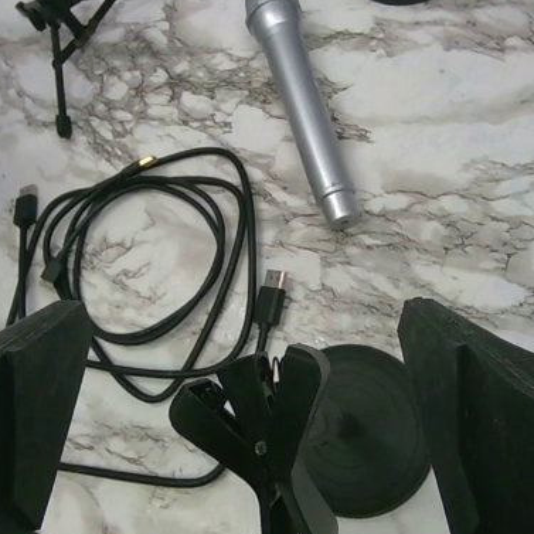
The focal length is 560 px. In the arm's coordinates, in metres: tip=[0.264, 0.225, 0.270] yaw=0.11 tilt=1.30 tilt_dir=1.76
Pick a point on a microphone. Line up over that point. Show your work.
Microphone: pixel (272, 10)
Where the gripper would land: (361, 413)
Error right in the image ≈ -0.042 m
Error up in the image ≈ 0.319 m
Image right, in the arm's axes = (cos(yaw), sin(yaw)) = (cos(0.11), sin(0.11)) = (0.994, 0.110)
Image up, in the arm's axes = (-sin(yaw), cos(yaw)) = (-0.110, 0.994)
Move = error right * image right + error up * image up = -0.042 * (0.994, 0.110) + 0.319 * (-0.110, 0.994) = (-0.077, 0.312) m
New position = tip + move = (0.264, 0.225) + (-0.077, 0.312) = (0.187, 0.537) m
Length of the move = sqrt((-0.077)^2 + 0.312^2) = 0.321 m
Lined up before moving (within 0.02 m)? 0.321 >= 0.02, so no
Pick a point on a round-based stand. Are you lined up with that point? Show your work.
Round-based stand: pixel (364, 453)
Where the gripper would land: (361, 413)
Error right in the image ≈ 0.000 m
Error up in the image ≈ -0.024 m
Image right, in the arm's axes = (cos(yaw), sin(yaw)) = (cos(0.11), sin(0.11)) = (0.994, 0.110)
Image up, in the arm's axes = (-sin(yaw), cos(yaw)) = (-0.110, 0.994)
Move = error right * image right + error up * image up = 0.000 * (0.994, 0.110) + (-0.024) * (-0.110, 0.994) = (0.003, -0.024) m
New position = tip + move = (0.264, 0.225) + (0.003, -0.024) = (0.267, 0.201) m
Length of the move = sqrt(0.003^2 + (-0.024)^2) = 0.024 m
Lined up (within 0.02 m)? 0.024 >= 0.02, so no
